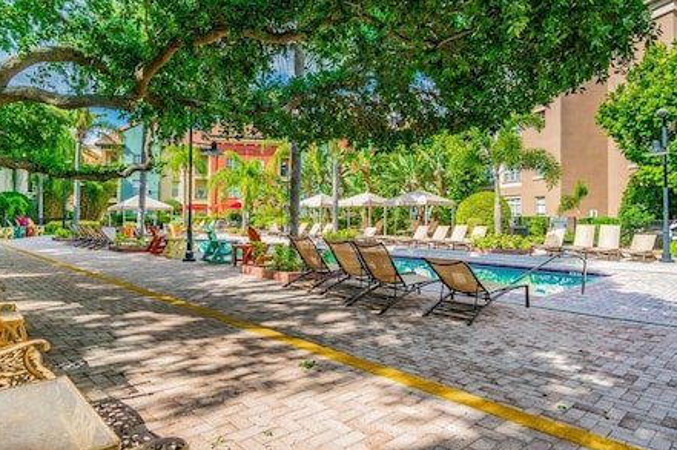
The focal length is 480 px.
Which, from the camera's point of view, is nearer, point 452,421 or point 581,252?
point 452,421

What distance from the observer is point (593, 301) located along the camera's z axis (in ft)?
30.8

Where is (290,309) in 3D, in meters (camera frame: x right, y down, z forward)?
(-0.83, 1.43, 8.16)

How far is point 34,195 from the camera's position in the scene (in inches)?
1642

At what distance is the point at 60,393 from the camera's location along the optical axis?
8.20 ft

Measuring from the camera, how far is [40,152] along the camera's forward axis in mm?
11291

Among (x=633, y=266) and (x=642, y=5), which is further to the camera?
(x=633, y=266)

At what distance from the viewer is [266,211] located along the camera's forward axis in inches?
1640

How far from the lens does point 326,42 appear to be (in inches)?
255

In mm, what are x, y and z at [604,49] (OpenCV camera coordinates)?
(2628, -1744, 4913)

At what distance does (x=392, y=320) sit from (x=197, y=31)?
16.5ft

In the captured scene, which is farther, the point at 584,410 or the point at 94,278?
the point at 94,278

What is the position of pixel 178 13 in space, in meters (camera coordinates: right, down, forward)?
(-2.19, -2.89, 6.39)

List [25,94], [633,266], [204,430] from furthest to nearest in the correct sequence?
[633,266]
[25,94]
[204,430]

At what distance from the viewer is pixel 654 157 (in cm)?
2106

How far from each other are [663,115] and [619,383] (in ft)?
53.2

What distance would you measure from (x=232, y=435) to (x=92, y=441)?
160 centimetres

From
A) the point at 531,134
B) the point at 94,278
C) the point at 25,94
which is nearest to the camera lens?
the point at 25,94

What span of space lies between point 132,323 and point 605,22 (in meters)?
6.91

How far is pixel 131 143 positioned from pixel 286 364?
58381mm

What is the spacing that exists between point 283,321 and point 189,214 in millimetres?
9010

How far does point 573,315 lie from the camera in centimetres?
804

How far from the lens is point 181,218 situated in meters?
48.0
